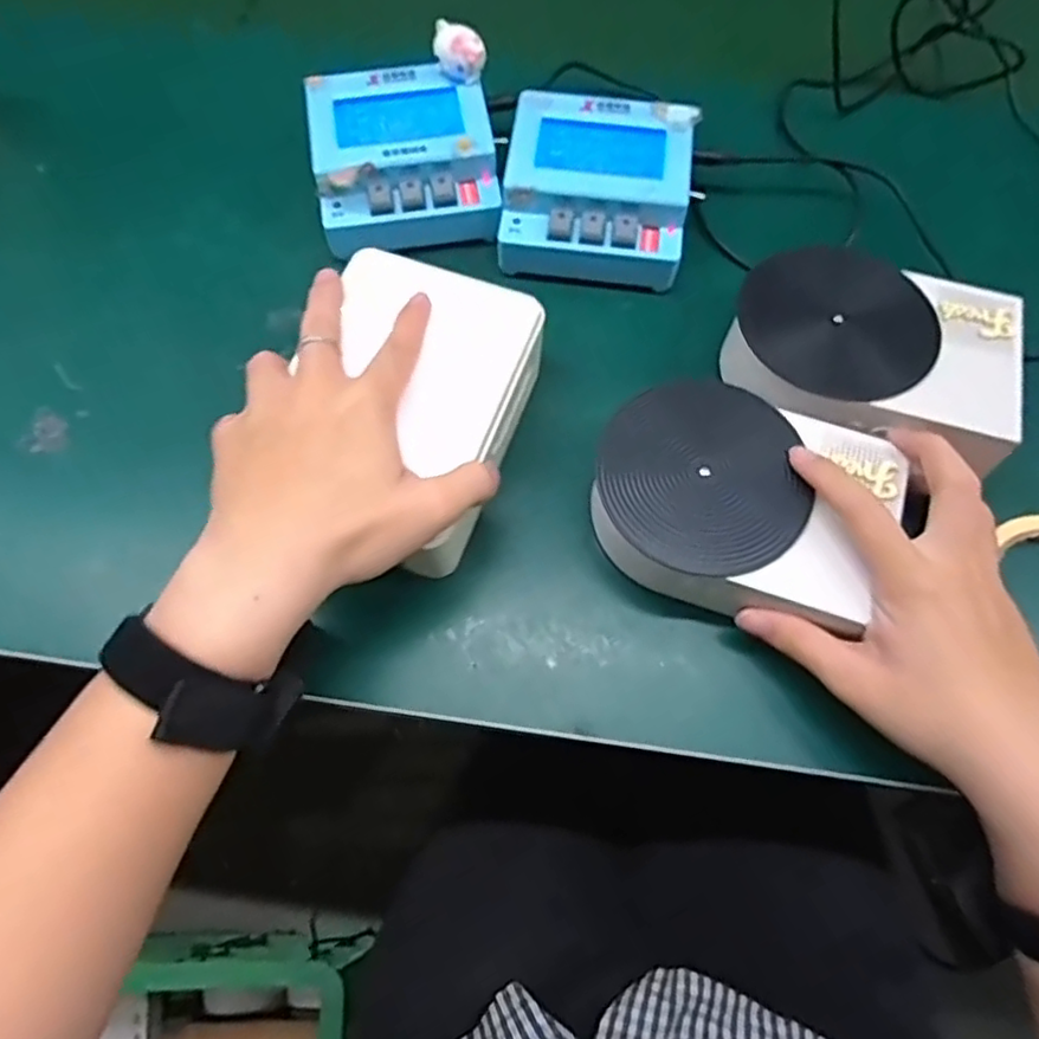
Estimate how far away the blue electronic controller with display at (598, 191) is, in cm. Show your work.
Opposite edges: (607, 97), (586, 282)
Physical size ≈ 10.7 cm
Apparent size = sqrt((607 - 586)^2 + (282 - 97)^2) = 186 px
Focal length ≈ 730 px
Depth = focal length * physical size / apparent size = 730 * 10.7 / 186 = 42.0 cm
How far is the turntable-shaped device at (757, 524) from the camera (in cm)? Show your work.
Opposite edges: (607, 423), (900, 520)
Physical size ≈ 14.7 cm
Apparent size = sqrt((900 - 607)^2 + (520 - 423)^2) = 309 px
Depth = focal length * physical size / apparent size = 730 * 14.7 / 309 = 34.7 cm
